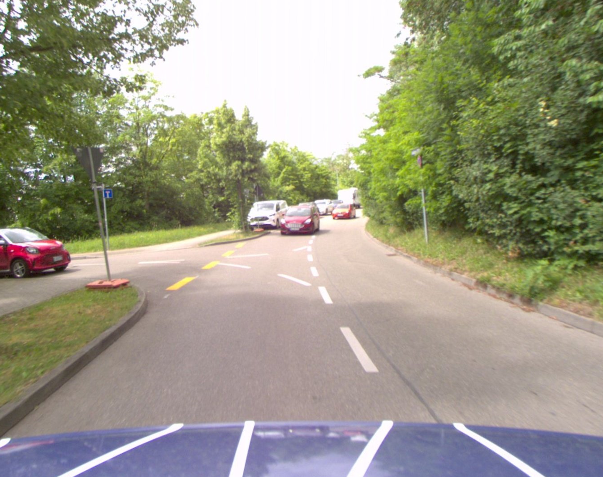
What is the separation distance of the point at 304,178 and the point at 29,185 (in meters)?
37.0

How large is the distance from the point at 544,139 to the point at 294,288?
5.11 metres

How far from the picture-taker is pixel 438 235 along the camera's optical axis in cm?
1255

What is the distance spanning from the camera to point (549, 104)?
6.51 metres

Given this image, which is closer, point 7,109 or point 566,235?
point 7,109

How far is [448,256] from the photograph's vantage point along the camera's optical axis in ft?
34.0

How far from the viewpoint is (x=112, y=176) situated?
25.9 metres

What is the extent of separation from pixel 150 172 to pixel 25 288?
18.3 metres

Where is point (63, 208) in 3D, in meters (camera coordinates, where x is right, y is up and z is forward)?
(-16.61, 2.06, 26.31)

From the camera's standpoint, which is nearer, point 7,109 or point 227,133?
point 7,109

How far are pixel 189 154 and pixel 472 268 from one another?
27306 millimetres

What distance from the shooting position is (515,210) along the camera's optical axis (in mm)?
7477

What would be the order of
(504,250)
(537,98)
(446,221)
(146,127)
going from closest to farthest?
(537,98)
(504,250)
(446,221)
(146,127)

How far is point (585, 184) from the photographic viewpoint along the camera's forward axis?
6063 mm

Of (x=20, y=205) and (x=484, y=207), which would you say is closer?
(x=484, y=207)

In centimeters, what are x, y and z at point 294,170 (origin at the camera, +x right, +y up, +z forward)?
(-159, 1039, 6189)

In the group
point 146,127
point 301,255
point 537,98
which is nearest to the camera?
point 537,98

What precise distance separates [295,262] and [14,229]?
60.1ft

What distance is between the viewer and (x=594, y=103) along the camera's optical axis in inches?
220

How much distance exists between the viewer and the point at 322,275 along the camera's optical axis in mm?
10536

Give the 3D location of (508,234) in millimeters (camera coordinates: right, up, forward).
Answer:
(3543, 86, 7702)

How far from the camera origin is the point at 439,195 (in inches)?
428

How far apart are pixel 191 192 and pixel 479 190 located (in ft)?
94.3
